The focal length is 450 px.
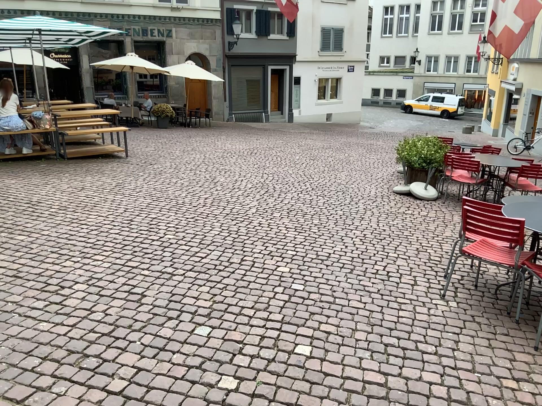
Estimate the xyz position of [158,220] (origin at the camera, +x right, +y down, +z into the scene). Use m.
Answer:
(-1.14, 0.18, 4.75)

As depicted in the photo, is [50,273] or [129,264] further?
[129,264]

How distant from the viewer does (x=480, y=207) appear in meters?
3.31

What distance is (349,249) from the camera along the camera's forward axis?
4242 millimetres

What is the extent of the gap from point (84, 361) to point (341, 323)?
1529 millimetres

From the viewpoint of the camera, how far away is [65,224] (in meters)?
4.43

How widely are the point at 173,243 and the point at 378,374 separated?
231 centimetres

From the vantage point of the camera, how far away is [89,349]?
2.45m

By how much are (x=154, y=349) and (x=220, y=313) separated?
55cm

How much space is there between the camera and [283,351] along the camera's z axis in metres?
2.55

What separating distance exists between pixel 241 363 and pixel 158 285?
1.10 metres

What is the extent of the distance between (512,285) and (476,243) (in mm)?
751

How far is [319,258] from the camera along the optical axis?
3.99 metres

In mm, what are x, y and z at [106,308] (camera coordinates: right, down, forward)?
(-1027, 675, 2877)

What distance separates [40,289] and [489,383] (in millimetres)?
2830

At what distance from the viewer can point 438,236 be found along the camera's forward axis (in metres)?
4.84

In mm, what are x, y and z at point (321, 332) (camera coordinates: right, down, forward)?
(342, 797, 2781)

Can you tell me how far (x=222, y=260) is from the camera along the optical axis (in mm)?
3809

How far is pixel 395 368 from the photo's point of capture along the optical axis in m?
2.47
